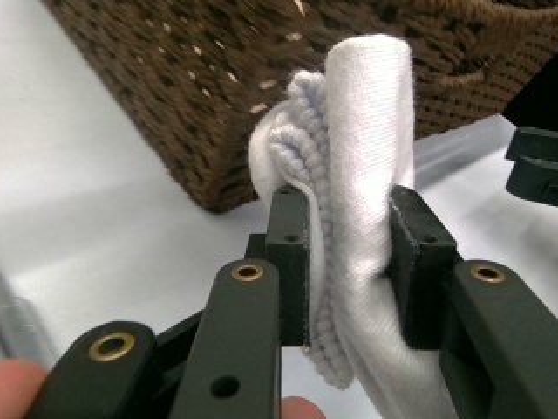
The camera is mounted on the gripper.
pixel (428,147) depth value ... 12.0 in.
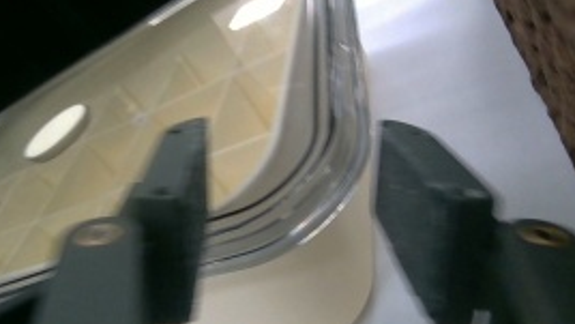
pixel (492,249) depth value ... 2.9 in.
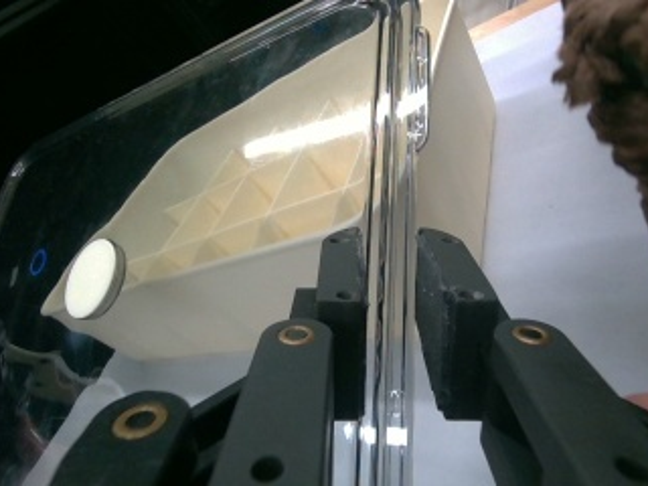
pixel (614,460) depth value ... 1.8 in.
